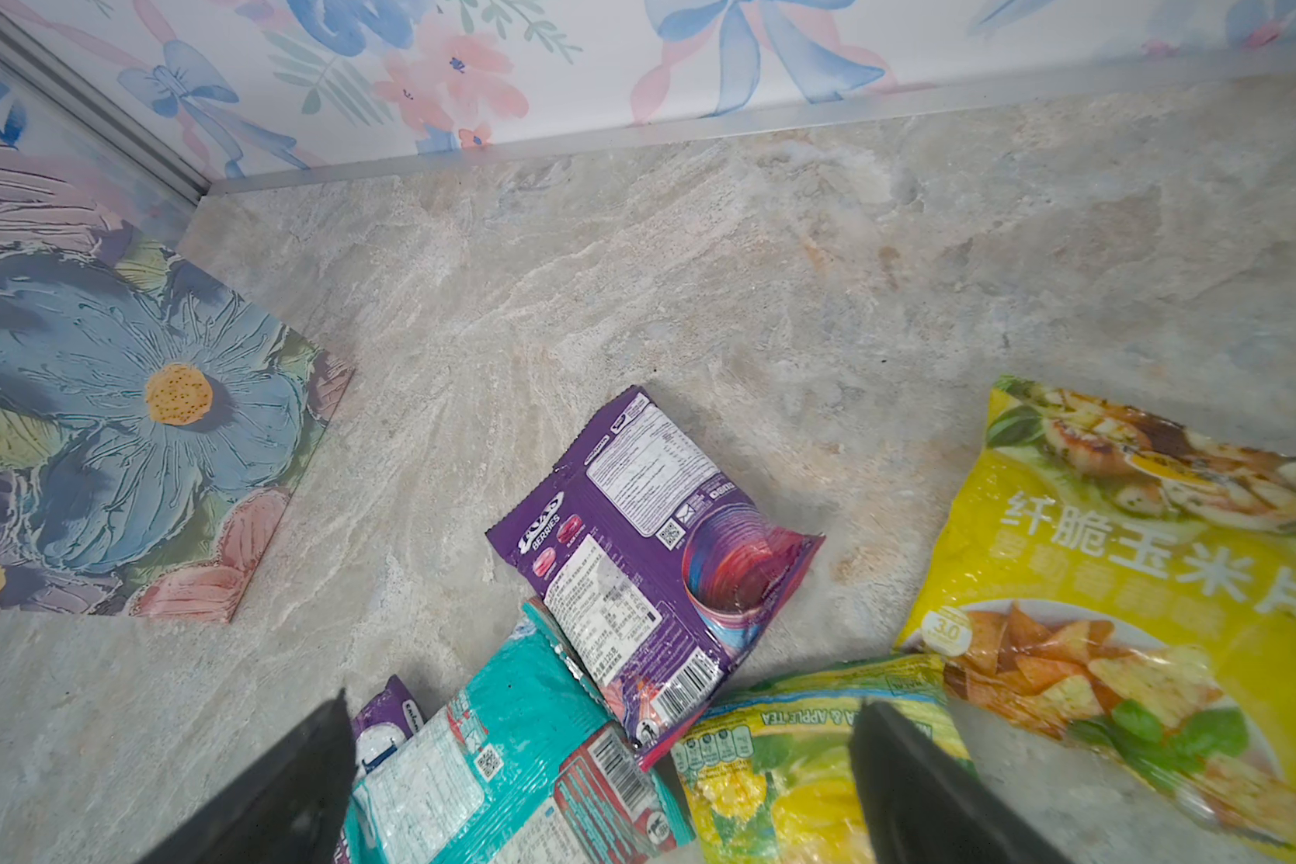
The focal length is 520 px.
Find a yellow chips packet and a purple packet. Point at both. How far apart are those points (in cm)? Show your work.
Yellow chips packet: at (1155, 570), depth ≈ 19.5 cm
Purple packet: at (663, 573), depth ≈ 26.8 cm
Gap across the image ≈ 17.7 cm
Depth gap = 26.8 - 19.5 = 7.3 cm
Total distance = √(gap across the image² + depth gap²) = √(17.7² + 7.3²) = 19.1 cm
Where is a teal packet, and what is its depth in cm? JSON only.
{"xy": [513, 806], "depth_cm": 25.2}
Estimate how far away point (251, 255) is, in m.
0.55
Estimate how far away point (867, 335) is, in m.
0.31
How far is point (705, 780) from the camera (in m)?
0.24
